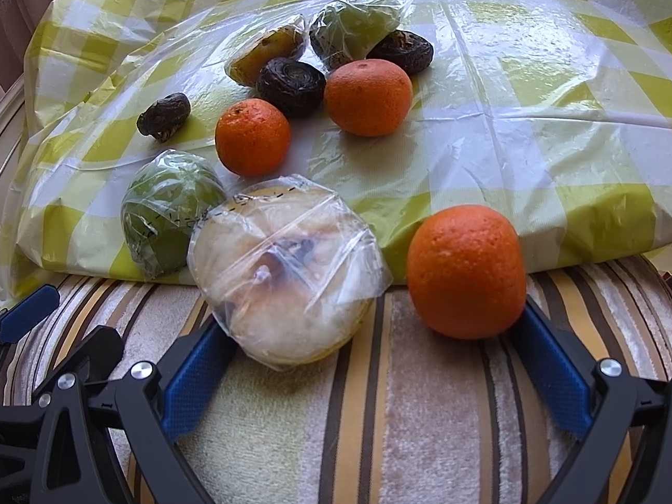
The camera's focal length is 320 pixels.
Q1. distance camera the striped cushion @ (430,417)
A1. 7.6 centimetres

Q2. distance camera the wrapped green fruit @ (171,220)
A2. 11.5 centimetres

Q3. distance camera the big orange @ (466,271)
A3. 8.4 centimetres

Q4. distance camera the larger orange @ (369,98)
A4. 13.2 centimetres

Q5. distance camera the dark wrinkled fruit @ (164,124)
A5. 17.2 centimetres

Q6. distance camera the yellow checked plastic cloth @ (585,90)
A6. 15.8 centimetres

